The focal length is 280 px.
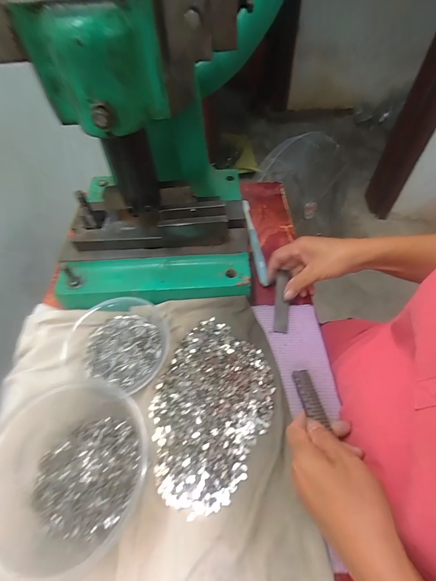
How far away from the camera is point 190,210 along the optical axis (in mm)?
370

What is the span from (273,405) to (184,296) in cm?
17.4

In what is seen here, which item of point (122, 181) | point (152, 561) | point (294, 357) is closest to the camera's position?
point (152, 561)

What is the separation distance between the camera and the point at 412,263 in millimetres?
363

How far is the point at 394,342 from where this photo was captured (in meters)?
0.296

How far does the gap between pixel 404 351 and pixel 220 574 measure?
257 millimetres

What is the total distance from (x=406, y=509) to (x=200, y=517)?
0.570ft

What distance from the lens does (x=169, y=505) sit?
271 mm

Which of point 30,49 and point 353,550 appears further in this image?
point 30,49

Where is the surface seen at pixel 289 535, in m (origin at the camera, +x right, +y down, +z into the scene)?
(0.063, 0.217, 0.252)

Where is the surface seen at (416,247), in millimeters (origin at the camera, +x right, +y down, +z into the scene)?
(248, -54, 357)

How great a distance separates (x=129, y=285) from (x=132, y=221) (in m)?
0.090

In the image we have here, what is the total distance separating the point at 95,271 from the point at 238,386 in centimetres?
23.7

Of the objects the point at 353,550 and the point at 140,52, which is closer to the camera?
the point at 353,550

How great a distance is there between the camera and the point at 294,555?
9.59 inches

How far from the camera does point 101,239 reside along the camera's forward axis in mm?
377

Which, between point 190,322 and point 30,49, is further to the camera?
point 190,322

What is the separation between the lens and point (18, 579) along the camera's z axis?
198 mm

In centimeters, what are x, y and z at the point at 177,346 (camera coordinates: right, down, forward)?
(-5.2, 7.2, 36.6)

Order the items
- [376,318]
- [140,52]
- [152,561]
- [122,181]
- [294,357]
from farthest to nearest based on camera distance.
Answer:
[376,318]
[294,357]
[122,181]
[152,561]
[140,52]

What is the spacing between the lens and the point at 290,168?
1.086 metres

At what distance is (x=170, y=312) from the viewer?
1.243 feet

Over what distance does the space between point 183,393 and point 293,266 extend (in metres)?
0.238
